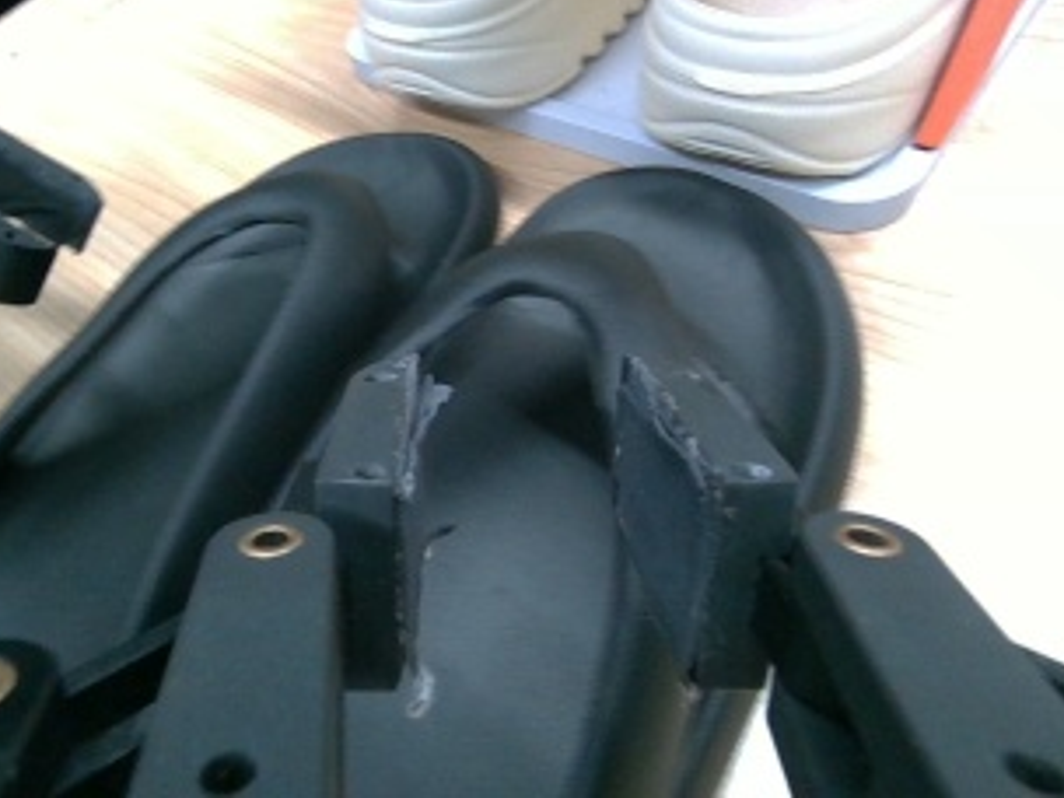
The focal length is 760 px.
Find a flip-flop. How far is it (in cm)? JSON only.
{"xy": [593, 579], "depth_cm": 17.2}
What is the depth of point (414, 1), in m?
0.253
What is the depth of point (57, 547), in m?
0.203
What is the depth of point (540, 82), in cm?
27.6
